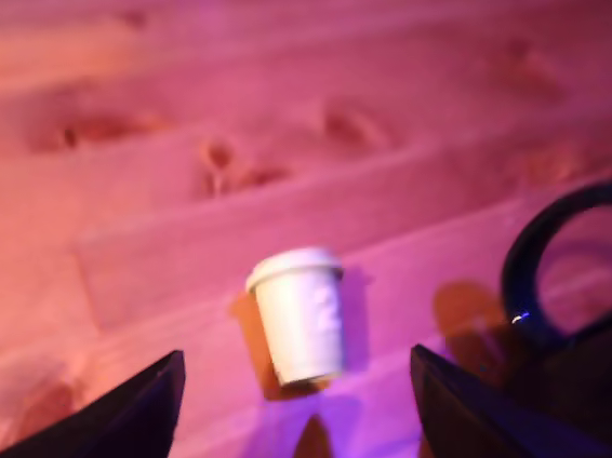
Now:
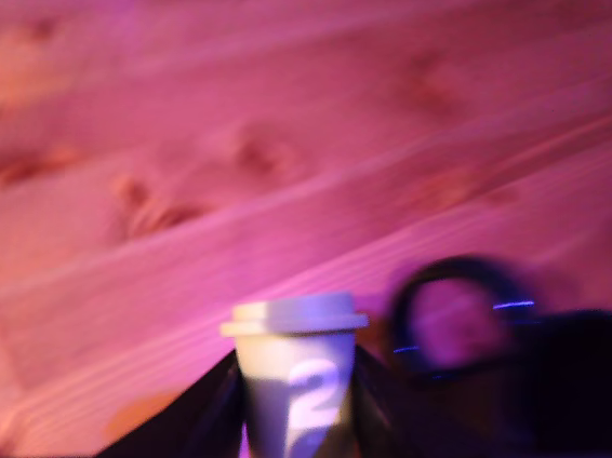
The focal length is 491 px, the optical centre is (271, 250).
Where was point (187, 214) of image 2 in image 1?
[273, 176]
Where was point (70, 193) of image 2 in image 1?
[156, 153]
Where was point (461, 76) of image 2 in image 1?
[556, 63]
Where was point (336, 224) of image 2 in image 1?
[432, 192]
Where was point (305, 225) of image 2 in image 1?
[397, 191]
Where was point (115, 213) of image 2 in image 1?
[199, 172]
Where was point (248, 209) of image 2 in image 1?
[334, 174]
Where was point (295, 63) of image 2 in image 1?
[380, 48]
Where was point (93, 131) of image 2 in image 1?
[180, 101]
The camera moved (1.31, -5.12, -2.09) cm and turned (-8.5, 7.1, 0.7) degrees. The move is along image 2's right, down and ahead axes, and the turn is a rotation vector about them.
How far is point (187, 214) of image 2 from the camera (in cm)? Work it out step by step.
In image 1: (273, 176)
Lens distortion: small
Without the rotation = (273, 176) rotated by (8.5, -7.1, -0.7) degrees = (209, 99)
Shift in y = 99 - 214 = -115 px
Pixels from centre = 99 - 250 = -151 px
Depth = (focal length * move down - pixels from centre * move ahead) / shift = (491 * (-5.12) - (-151) * (-2.09)) / (-115) = (-2513.92 - 315.59) / (-115) = -2829.51 / (-115) = 24.6 cm
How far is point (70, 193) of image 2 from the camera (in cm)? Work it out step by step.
In image 1: (156, 153)
Lens distortion: small
Without the rotation = (156, 153) rotated by (8.5, -7.1, -0.7) degrees = (81, 71)
Shift in y = 71 - 193 = -122 px
Pixels from centre = 71 - 250 = -179 px
Depth = (focal length * move down - pixels from centre * move ahead) / shift = (491 * (-5.12) - (-179) * (-2.09)) / (-122) = (-2513.92 - 374.11) / (-122) = -2888.03 / (-122) = 23.7 cm
